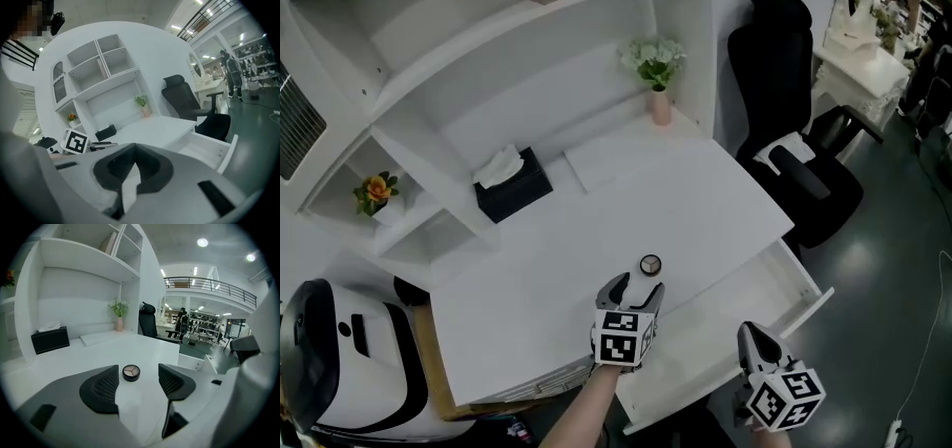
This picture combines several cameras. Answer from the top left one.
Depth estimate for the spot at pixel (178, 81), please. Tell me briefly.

The spot at pixel (178, 81) sits about 81.0 centimetres away.

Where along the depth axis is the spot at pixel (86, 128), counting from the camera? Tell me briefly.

Looks like 52.7 centimetres.

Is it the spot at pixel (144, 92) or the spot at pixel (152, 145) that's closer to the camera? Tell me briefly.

The spot at pixel (152, 145) sits closer.

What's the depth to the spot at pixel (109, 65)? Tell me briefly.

Somewhere near 71.7 centimetres.

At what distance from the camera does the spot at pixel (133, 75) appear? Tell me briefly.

The spot at pixel (133, 75) sits about 68.1 centimetres away.

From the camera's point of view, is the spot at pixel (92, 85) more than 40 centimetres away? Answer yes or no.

yes

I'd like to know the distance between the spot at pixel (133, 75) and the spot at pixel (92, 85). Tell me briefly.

That's roughly 52.9 centimetres.

